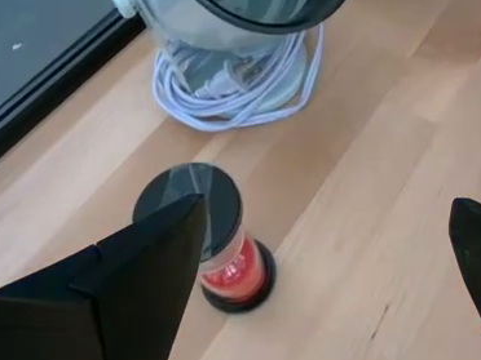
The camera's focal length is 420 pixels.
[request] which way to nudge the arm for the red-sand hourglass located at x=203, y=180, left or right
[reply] left
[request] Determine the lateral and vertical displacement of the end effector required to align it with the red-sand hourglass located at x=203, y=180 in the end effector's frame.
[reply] 47 mm left and 24 mm down
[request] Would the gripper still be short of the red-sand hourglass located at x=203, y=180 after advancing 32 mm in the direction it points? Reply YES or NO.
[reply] YES
